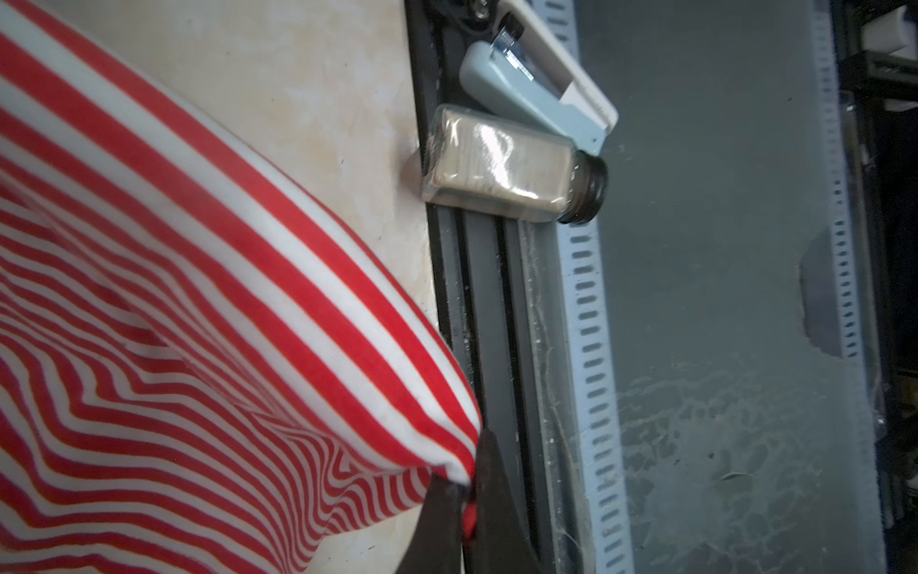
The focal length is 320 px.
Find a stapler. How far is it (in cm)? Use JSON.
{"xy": [537, 94], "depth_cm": 19.8}
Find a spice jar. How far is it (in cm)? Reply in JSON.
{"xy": [507, 169], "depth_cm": 17.7}
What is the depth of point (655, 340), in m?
0.269
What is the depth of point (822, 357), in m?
0.355
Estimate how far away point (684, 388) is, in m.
0.278
